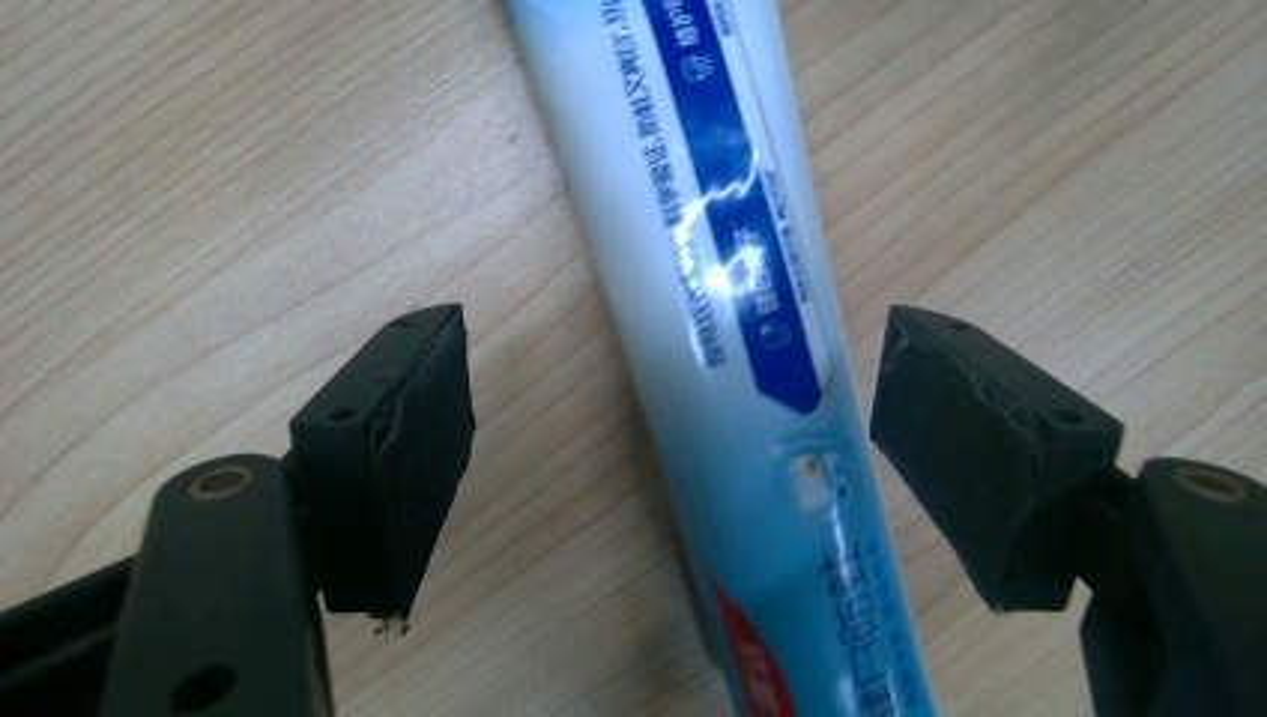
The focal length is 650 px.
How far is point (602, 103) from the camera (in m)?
0.109
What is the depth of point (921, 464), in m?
0.094
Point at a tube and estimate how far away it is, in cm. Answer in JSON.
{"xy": [739, 345], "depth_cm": 10.7}
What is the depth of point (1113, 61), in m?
0.141
